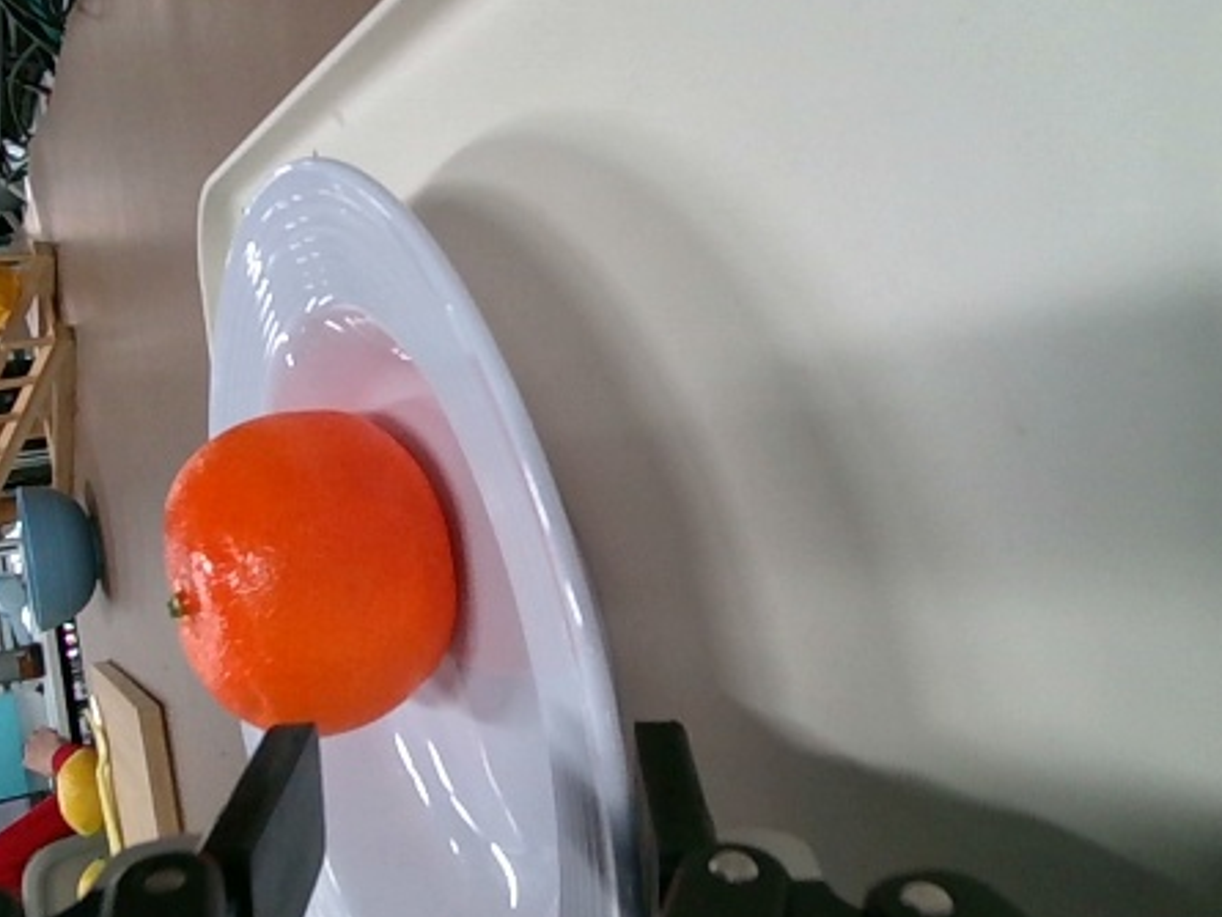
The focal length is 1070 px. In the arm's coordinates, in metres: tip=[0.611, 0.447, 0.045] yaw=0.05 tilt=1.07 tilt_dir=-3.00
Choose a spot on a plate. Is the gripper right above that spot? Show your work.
Plate: at (473, 901)
Where the gripper would land: (682, 708)
Offset right in the picture ≈ -0.061 m
Offset up in the picture ≈ -0.073 m
Picture right, in the arm's axes = (cos(yaw), sin(yaw)) = (cos(0.05), sin(0.05)) = (0.999, 0.050)
Picture up, in the arm's axes = (-sin(yaw), cos(yaw)) = (-0.050, 0.999)
Move = offset right × picture right + offset up × picture up = -0.061 × (0.999, 0.050) + (-0.073) × (-0.050, 0.999) = (-0.057, -0.076) m
Target = tip + move = (0.611, 0.447) + (-0.057, -0.076) = (0.554, 0.371) m
Distance to move = √((-0.057)² + (-0.076)²) = 0.095 m
Lined up (within 0.02 m)? 0.095 ≥ 0.02, so no
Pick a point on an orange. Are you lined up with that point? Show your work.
Orange: at (308, 547)
Where the gripper would land: (682, 708)
Offset right in the picture ≈ -0.073 m
Offset up in the picture ≈ 0.015 m
Picture right, in the arm's axes = (cos(yaw), sin(yaw)) = (cos(0.05), sin(0.05)) = (0.999, 0.050)
Picture up, in the arm's axes = (-sin(yaw), cos(yaw)) = (-0.050, 0.999)
Move = offset right × picture right + offset up × picture up = -0.073 × (0.999, 0.050) + 0.015 × (-0.050, 0.999) = (-0.074, 0.011) m
Target = tip + move = (0.611, 0.447) + (-0.074, 0.011) = (0.537, 0.458) m
Distance to move = √((-0.074)² + 0.011²) = 0.075 m
Lined up (within 0.02 m)? 0.075 ≥ 0.02, so no
